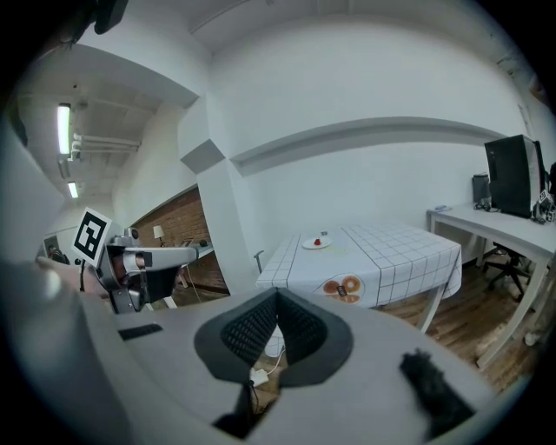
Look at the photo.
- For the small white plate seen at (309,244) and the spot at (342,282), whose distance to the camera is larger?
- The small white plate seen at (309,244).
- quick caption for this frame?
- A fisheye wrist-cam view of a bright room with a gripper in the foreground and a cloth-covered table beyond it.
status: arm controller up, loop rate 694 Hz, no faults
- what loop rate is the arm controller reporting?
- 694 Hz
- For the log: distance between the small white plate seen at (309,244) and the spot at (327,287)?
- Approx. 31.7 centimeters.
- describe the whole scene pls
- It's a white-walled room with a wooden floor, seen through a wide fisheye lens with dark gripper fingers at the bottom. A table with a white grid-patterned cloth stands in the middle with a plate holding something red, and a white desk with a black monitor is on the right. Part of a robot arm and some ceiling lights are visible on the left.
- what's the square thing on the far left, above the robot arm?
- It's a black and white fiducial marker tag.
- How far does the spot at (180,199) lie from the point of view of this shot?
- Approx. 148.6 centimeters.
